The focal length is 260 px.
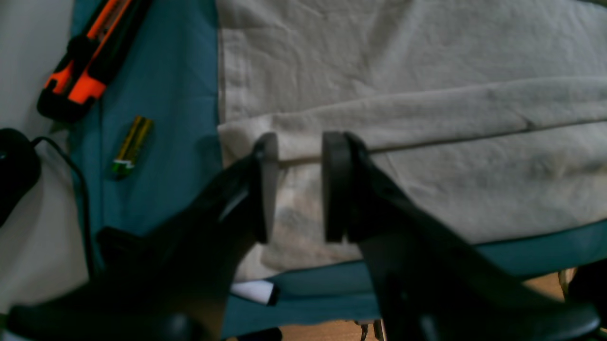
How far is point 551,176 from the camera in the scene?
21.5 centimetres

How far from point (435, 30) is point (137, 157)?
0.922 feet

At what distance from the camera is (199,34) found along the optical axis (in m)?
0.227

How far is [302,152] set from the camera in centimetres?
21.5

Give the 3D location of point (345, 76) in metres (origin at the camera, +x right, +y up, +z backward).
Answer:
(0.032, 0.083, -0.223)

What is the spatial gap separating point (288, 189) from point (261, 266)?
65 mm

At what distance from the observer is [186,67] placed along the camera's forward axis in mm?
225

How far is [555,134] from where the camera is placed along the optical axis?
21.8 cm

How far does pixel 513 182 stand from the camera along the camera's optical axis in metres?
0.215

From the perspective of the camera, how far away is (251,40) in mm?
226

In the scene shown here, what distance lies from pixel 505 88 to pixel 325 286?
0.228 metres

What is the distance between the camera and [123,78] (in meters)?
0.224

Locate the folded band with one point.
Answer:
[427,115]

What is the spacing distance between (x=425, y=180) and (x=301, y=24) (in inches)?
6.80

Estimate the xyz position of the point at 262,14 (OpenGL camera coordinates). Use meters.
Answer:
(-0.041, 0.141, -0.228)
